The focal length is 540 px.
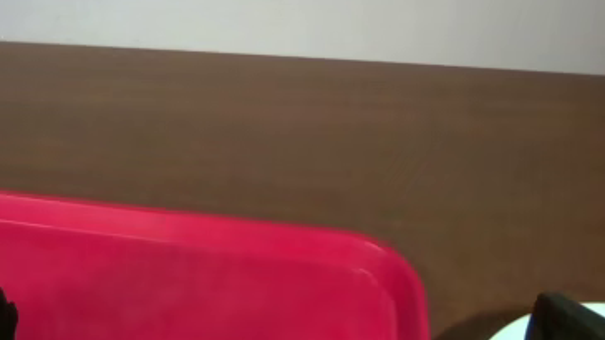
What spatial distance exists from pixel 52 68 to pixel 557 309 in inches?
22.30

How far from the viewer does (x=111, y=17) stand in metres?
0.585

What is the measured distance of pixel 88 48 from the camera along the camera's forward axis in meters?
0.593

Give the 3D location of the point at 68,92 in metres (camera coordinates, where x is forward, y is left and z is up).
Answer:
(0.508, 0.229, 0.076)

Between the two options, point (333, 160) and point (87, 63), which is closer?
point (333, 160)

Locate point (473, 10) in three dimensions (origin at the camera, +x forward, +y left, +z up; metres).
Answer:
(0.557, -0.177, 0.166)

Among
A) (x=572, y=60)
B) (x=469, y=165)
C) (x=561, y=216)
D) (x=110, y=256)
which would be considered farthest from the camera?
(x=572, y=60)

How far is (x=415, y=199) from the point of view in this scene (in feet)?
1.292

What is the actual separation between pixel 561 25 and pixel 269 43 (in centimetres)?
30.6

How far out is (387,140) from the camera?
18.12 inches

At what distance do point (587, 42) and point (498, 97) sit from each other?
0.424ft

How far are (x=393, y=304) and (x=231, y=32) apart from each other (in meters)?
0.382

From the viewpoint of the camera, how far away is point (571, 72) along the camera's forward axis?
587 millimetres

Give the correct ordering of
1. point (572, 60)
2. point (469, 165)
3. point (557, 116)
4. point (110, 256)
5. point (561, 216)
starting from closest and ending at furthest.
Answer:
point (110, 256), point (561, 216), point (469, 165), point (557, 116), point (572, 60)

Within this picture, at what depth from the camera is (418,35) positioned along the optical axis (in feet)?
1.889

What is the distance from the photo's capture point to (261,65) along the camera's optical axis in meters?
0.571

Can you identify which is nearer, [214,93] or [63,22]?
[214,93]

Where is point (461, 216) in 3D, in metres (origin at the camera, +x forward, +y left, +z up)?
(0.383, -0.109, -0.031)

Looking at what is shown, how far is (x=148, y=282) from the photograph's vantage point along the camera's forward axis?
0.315 metres

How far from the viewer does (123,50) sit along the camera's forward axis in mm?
592

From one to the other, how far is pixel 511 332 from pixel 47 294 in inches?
9.68

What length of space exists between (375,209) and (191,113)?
0.645ft

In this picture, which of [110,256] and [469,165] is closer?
[110,256]
